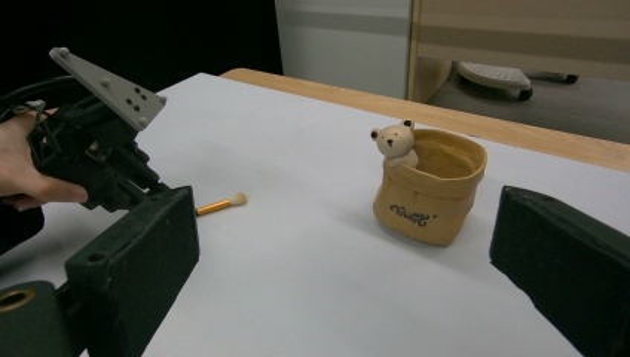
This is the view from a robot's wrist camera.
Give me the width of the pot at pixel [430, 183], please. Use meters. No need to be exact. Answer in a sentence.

The pot at pixel [430, 183] is approximately 0.07 meters in width.

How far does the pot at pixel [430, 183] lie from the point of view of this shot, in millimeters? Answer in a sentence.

The pot at pixel [430, 183] sits 237 millimeters from the camera.

